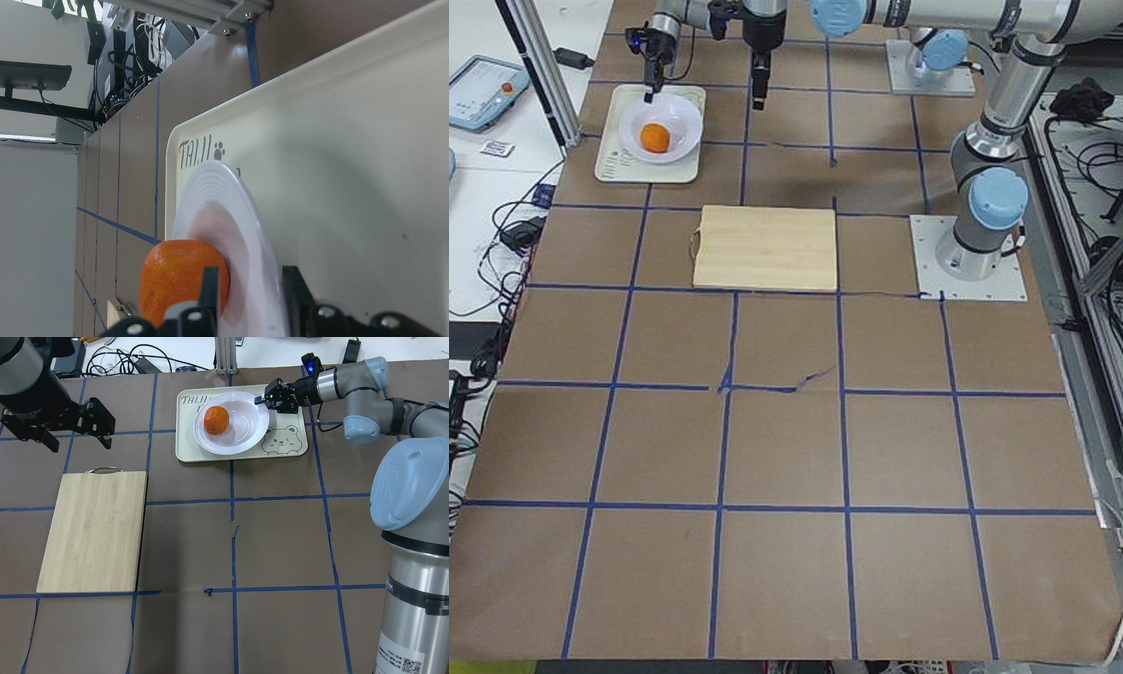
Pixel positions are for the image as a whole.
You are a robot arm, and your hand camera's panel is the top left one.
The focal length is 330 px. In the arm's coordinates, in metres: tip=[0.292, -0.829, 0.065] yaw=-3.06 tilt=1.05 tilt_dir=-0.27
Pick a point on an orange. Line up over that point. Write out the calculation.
Orange: at (179, 281)
Spot straight below the gripper: (264, 284)
Gap right in the picture: about -0.062 m
Gap up in the picture: about -0.004 m
Picture right, in the arm's axes = (cos(yaw), sin(yaw)) = (cos(-3.06), sin(-3.06)) = (-0.997, -0.082)
Picture up, in the arm's axes = (-sin(yaw), cos(yaw)) = (0.082, -0.997)
Move = gap right * picture right + gap up * picture up = -0.062 * (-0.997, -0.082) + (-0.004) * (0.082, -0.997) = (0.061, 0.009) m
New position = tip + move = (0.292, -0.829) + (0.061, 0.009) = (0.353, -0.820) m
Length of the move = sqrt(0.061^2 + 0.009^2) = 0.062 m
Lined up already (within 0.02 m)? 0.062 >= 0.02, so no
